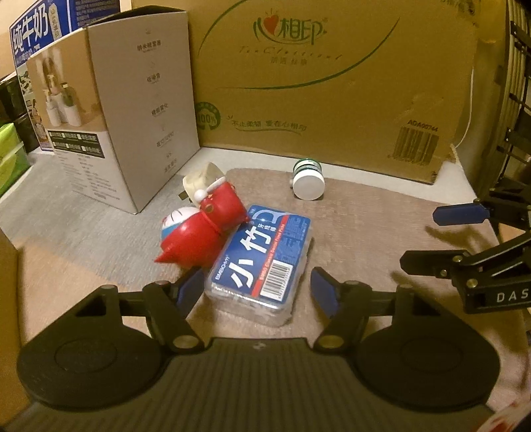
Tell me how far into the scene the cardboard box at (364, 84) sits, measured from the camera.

0.211 m.

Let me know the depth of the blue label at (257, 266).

0.151 m.

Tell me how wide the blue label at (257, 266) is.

0.047 m.

